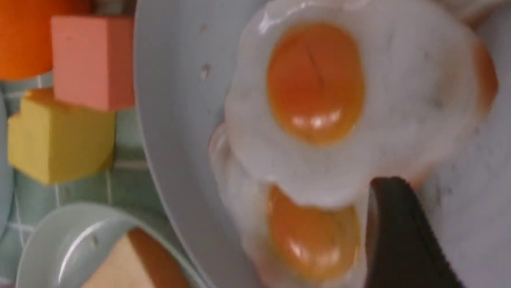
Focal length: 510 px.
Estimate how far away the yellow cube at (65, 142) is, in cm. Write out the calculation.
Actual size ≈ 5.5 cm
Endpoints: (8, 121), (112, 160)
Size in the image = √((112 − 8)² + (160 − 121)²) = 111 px
Distance from the camera = focal length × actual size ÷ size in the image = 510 × 5.5 ÷ 111 = 25.3 cm
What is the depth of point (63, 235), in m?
0.308
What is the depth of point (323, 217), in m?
0.181
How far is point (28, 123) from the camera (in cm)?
25.7
